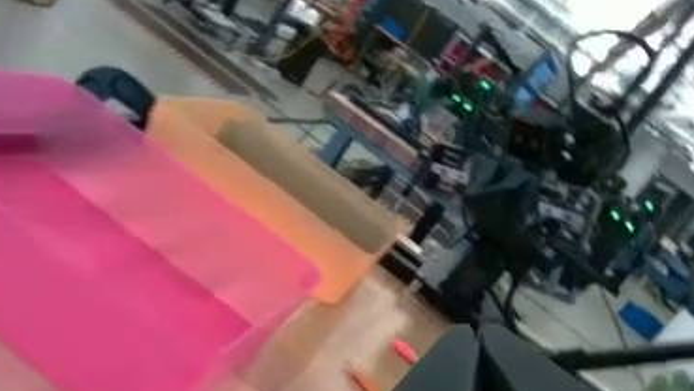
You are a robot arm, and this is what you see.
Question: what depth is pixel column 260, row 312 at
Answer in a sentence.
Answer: The distance between the lens and pixel column 260, row 312 is 0.482 m.

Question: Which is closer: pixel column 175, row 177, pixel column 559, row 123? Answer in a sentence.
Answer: When pixel column 175, row 177 and pixel column 559, row 123 are compared by distance to the camera, the closer is pixel column 175, row 177.

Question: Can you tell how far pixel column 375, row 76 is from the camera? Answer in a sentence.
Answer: The distance between the camera and pixel column 375, row 76 comes out to 4.453 m.

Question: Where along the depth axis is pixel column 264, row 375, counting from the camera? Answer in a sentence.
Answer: The distance between the lens and pixel column 264, row 375 is 0.430 m.

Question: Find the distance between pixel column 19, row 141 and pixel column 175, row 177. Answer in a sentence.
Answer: The actual distance between pixel column 19, row 141 and pixel column 175, row 177 is close to 0.116 m.

